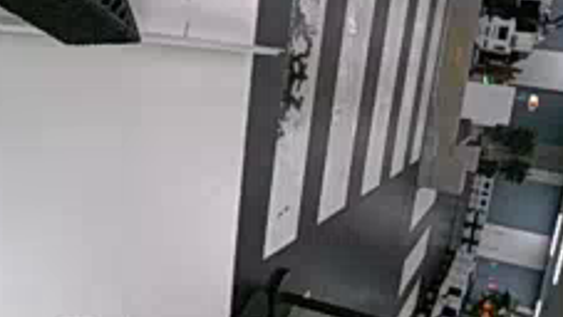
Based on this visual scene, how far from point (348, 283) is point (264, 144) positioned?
90.70 inches

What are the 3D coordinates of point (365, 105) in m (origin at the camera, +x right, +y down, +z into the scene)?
(0.609, -0.380, 3.839)

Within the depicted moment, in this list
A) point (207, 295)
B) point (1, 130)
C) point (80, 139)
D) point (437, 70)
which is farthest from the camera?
point (437, 70)

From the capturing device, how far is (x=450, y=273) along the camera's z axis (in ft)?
37.22

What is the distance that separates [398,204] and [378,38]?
2.38 meters

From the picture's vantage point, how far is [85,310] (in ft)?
1.58

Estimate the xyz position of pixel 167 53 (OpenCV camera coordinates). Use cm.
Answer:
(-10.6, -9.9, 52.5)

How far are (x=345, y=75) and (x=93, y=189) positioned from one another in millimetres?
2973

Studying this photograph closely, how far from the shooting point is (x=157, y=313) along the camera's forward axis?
584 millimetres

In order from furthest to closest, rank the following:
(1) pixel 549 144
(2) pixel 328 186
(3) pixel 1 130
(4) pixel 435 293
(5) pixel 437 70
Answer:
(1) pixel 549 144 > (4) pixel 435 293 > (5) pixel 437 70 > (2) pixel 328 186 > (3) pixel 1 130

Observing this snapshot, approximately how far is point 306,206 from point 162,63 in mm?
2663

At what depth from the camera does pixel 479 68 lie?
923.4 cm

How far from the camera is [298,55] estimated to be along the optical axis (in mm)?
2650

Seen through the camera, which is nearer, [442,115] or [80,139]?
[80,139]

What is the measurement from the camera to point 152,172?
1.756 ft

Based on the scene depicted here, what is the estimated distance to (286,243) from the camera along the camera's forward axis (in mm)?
2963

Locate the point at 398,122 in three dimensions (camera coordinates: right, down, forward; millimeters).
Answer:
(1077, -330, 4894)

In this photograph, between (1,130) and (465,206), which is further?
(465,206)

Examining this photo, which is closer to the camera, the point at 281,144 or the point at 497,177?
the point at 281,144

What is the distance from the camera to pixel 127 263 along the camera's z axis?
1.721ft

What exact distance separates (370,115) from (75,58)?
3.70 m

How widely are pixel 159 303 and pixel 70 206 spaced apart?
181 mm

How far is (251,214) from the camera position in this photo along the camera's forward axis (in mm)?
2507
